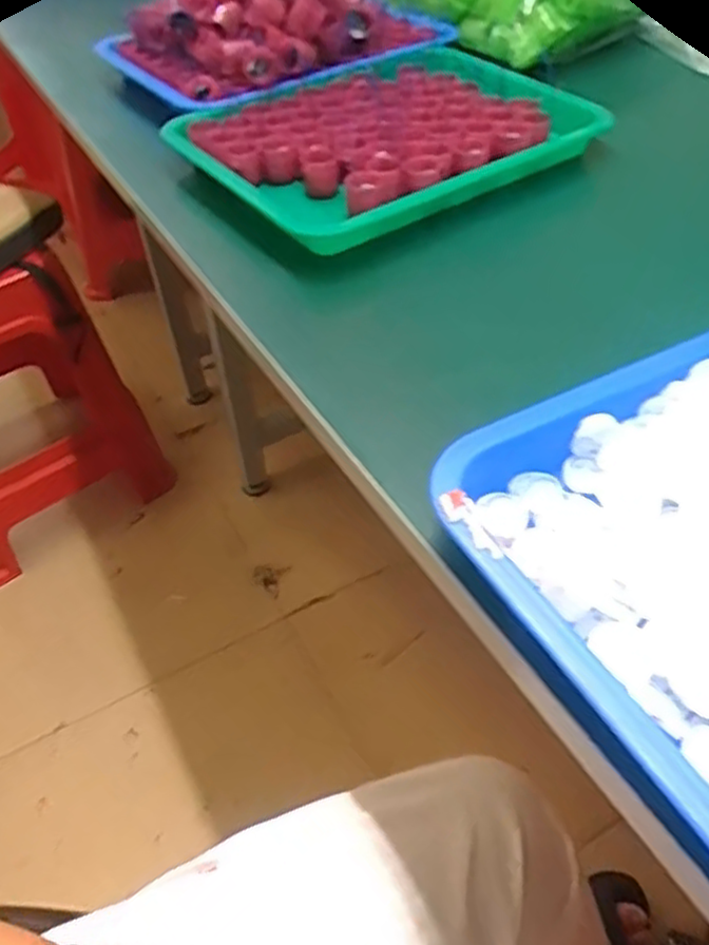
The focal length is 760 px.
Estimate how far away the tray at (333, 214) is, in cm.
66.9
